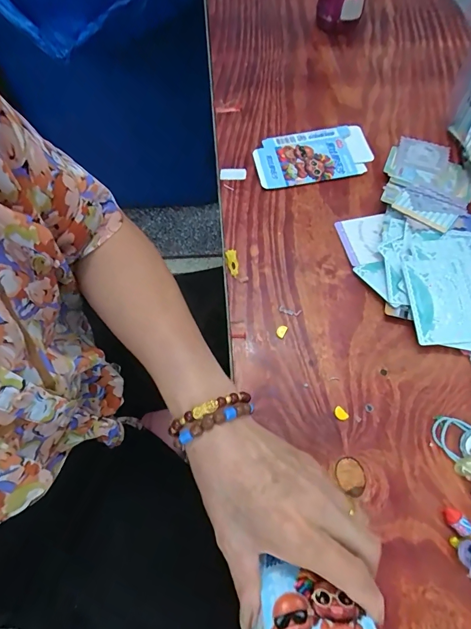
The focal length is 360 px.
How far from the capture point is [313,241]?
0.41 m

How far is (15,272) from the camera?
237 millimetres

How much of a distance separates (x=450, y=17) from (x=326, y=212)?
0.40 m

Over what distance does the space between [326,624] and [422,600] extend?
0.388 feet

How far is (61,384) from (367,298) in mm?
295

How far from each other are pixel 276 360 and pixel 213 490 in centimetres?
14.8

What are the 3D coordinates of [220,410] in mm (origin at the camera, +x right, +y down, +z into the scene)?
(-10, 65, 247)

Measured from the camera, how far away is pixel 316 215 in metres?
0.43

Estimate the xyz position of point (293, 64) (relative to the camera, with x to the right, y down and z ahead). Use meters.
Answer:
(0.085, -0.366, 0.535)

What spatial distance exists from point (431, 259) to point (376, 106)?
0.28 m

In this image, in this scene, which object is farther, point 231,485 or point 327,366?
point 327,366

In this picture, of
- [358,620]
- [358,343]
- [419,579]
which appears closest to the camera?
[358,620]

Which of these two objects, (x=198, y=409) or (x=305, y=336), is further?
(x=305, y=336)

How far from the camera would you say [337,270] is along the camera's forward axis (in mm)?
396

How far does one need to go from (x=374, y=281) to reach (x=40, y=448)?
34.0 cm

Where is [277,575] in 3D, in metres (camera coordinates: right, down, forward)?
(0.027, 0.168, 0.235)

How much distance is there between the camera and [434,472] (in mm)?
311

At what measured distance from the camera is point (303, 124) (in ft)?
1.59

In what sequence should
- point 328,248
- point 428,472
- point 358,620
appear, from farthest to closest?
point 328,248
point 428,472
point 358,620

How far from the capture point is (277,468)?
23.5cm

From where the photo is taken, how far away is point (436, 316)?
351 mm

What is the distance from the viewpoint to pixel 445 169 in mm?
442

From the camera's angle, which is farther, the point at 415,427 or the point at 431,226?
the point at 431,226
